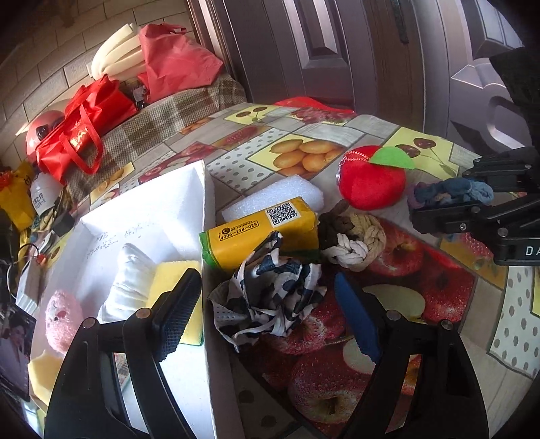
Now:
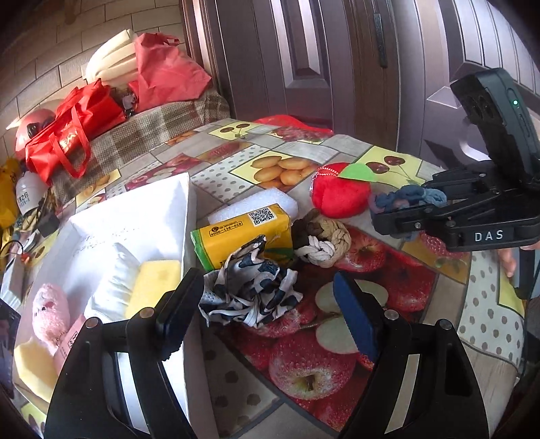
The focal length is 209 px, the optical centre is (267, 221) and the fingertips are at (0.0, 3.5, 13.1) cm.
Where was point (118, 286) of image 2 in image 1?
[129, 293]
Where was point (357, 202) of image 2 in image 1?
[392, 192]
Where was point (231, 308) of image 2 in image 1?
[256, 323]
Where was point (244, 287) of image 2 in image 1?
[264, 296]
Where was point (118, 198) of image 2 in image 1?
[129, 193]
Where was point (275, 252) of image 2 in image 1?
[300, 255]
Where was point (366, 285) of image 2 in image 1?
[400, 292]
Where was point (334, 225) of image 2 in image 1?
[366, 220]
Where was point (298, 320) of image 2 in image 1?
[324, 335]
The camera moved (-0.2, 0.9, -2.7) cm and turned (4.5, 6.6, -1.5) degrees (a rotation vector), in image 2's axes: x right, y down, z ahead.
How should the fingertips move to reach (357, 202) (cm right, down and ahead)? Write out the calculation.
Match in image 1: (392, 192)
Lens distortion: too large to triangulate
Depth by eye ≈ 19.0 cm
Right of the camera ≈ 8.9 cm
Down from the camera ≈ -1.8 cm
Offset = (right, down, depth) − fingertips = (8.9, -1.8, 19.0) − (0.0, 3.5, 13.1) = (8.9, -5.3, 5.9) cm
Between the fingers? no
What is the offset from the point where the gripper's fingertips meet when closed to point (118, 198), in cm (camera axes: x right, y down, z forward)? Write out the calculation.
Match in image 1: (129, 193)
Lens distortion: too large to triangulate
Depth by eye ≈ 24.2 cm
Right of the camera ≈ -21.4 cm
Down from the camera ≈ -3.2 cm
Offset = (right, down, depth) − fingertips = (-21.4, -3.2, 24.2) − (0.0, 3.5, 13.1) = (-21.4, -6.7, 11.1) cm
Between the fingers? no
